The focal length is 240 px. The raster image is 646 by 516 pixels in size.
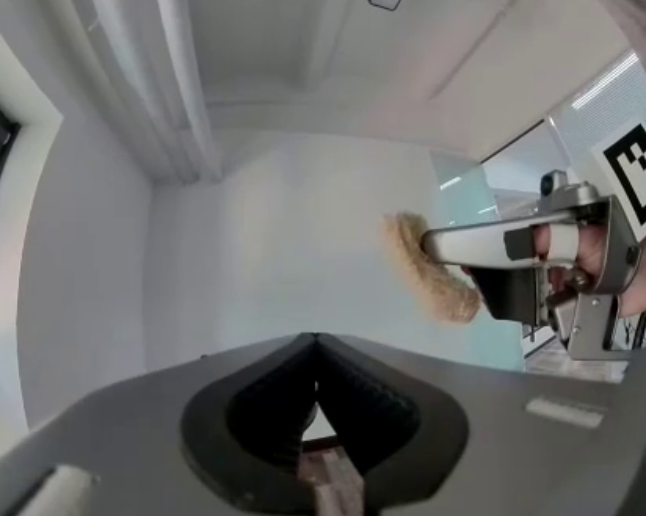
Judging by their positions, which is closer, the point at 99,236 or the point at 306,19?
the point at 99,236

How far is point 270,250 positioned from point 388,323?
3.135 feet

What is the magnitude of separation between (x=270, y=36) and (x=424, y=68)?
4.754 feet

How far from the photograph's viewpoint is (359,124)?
1886 millimetres

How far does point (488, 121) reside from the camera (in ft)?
6.179

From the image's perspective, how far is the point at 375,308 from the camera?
163.6 centimetres

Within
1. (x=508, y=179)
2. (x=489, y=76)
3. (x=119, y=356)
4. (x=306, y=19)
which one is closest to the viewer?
(x=119, y=356)

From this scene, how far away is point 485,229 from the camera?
13.7 centimetres

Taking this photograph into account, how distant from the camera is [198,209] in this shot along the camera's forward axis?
1.494 metres

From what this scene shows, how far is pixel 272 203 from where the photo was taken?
1606 millimetres

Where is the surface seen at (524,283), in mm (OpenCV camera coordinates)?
(141, 22, 141)

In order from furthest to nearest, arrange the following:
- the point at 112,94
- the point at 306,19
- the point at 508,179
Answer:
the point at 508,179
the point at 306,19
the point at 112,94

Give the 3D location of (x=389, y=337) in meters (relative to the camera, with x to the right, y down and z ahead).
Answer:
(0.462, 0.565, 1.627)

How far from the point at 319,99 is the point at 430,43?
1137mm

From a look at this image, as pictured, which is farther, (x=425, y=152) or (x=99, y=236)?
(x=425, y=152)

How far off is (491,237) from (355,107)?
224.4 cm

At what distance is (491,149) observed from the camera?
2.079 metres

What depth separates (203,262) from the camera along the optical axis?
4.762 feet

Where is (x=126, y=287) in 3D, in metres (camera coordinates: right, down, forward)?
(-1.105, 0.208, 1.118)

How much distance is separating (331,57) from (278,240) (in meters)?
1.709

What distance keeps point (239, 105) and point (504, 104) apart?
2554 mm

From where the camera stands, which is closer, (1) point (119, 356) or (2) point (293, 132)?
(1) point (119, 356)

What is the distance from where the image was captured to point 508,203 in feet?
7.066
